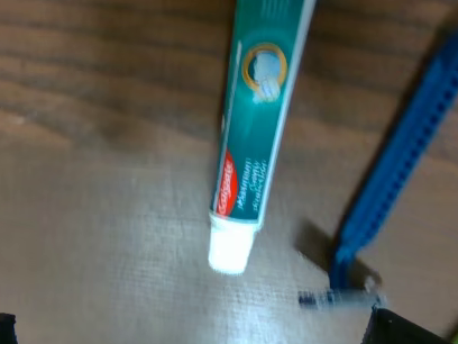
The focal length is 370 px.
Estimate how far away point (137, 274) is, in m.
0.174
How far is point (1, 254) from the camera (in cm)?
17.9
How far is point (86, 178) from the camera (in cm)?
16.1
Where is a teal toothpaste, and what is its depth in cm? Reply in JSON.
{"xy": [272, 21], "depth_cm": 11.8}
